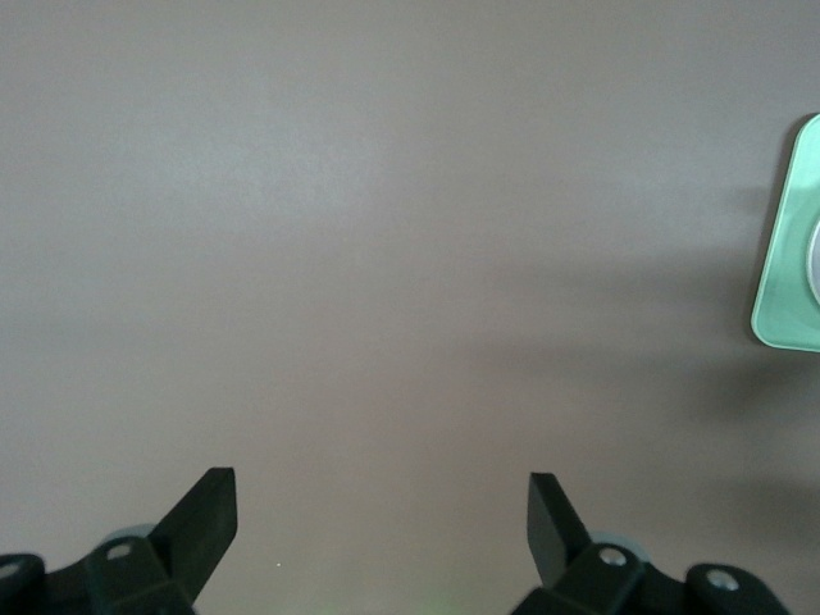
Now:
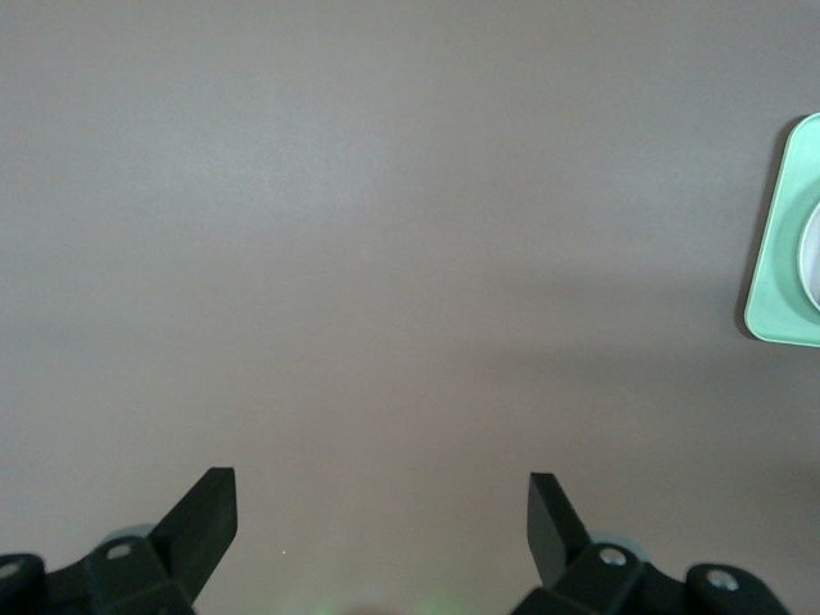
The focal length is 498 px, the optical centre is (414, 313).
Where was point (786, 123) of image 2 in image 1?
[794, 122]
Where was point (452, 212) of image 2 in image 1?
[449, 215]
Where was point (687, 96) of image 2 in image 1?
[692, 94]
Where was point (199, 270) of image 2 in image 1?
[188, 277]
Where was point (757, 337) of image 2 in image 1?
[764, 343]
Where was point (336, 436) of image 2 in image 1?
[331, 446]
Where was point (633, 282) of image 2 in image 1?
[636, 287]
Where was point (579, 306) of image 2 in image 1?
[580, 312]
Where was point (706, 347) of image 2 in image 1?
[711, 354]
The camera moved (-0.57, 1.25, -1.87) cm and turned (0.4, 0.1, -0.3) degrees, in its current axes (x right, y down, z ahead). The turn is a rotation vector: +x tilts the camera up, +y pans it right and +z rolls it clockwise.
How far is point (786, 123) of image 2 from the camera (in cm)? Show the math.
In image 1: (794, 122)
Lens distortion: small
Without the rotation = (794, 122) rotated by (-0.4, -0.1, 0.3) degrees = (793, 128)
Disparity in x = 793 - 786 = 7 px, too small to triangulate
Depth ≈ 56.2 cm
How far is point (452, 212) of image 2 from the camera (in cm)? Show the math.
In image 1: (449, 215)
Lens distortion: small
Without the rotation = (449, 215) rotated by (-0.4, -0.1, 0.3) degrees = (449, 219)
Disparity in y = 219 - 212 = 7 px, too small to triangulate
Depth ≈ 59.2 cm
